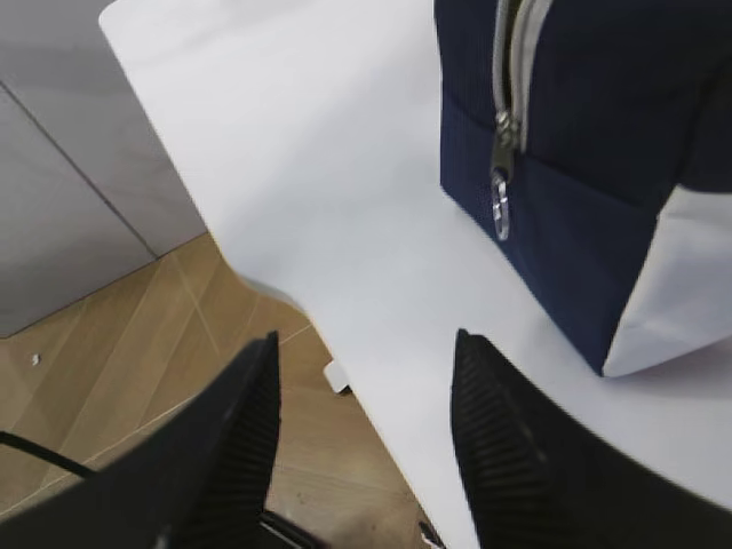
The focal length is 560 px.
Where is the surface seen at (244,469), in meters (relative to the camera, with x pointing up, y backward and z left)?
(-0.035, -0.091, 0.020)

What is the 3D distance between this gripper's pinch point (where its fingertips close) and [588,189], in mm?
116

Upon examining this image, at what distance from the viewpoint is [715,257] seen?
0.169 meters

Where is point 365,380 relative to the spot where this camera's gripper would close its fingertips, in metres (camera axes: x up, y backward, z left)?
(-0.038, -0.162, 0.000)

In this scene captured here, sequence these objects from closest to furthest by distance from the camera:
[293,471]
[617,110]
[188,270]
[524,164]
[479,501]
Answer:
[479,501], [617,110], [524,164], [293,471], [188,270]

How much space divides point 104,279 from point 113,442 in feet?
1.472

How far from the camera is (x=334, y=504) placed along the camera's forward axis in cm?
104.2

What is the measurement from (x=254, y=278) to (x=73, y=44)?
960 mm

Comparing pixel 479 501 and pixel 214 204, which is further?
pixel 214 204

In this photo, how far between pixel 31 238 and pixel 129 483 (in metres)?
1.431

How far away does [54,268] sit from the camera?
1.371m

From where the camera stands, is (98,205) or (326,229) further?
(98,205)

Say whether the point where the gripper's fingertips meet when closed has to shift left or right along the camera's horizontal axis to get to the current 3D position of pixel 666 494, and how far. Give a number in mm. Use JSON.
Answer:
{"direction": "right", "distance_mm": 35}

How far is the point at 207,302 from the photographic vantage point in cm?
139.6

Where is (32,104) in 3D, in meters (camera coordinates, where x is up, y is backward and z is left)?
(0.289, -1.097, 0.651)

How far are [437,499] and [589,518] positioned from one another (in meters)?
0.199

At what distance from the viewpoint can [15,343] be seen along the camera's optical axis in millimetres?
1434

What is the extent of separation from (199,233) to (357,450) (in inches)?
29.97

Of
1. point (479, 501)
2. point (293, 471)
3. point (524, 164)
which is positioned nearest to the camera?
point (479, 501)

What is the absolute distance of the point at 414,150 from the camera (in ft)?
1.236

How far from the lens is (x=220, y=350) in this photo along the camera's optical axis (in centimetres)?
129.2

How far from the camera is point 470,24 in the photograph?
0.211 meters

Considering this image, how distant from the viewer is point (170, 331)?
1358mm

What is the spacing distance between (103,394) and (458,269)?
3.970 ft

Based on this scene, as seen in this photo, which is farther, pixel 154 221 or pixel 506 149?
pixel 154 221

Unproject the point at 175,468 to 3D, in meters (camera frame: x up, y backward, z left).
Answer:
(-0.027, -0.072, 0.025)

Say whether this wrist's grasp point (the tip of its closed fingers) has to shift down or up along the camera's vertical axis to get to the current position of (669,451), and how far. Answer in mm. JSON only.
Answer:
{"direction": "down", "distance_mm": 56}
